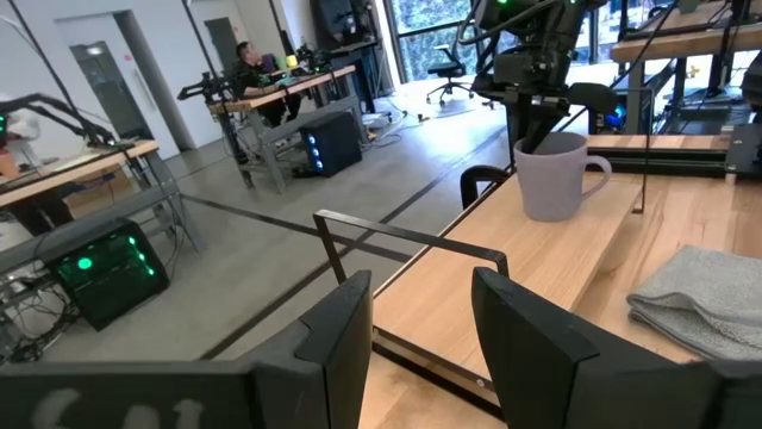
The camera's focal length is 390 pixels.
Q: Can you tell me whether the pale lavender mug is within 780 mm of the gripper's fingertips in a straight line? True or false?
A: true
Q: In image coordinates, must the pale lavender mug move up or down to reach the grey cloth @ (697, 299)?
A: down
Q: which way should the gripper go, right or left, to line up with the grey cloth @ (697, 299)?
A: right
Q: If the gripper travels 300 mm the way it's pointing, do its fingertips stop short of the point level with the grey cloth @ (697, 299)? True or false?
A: false
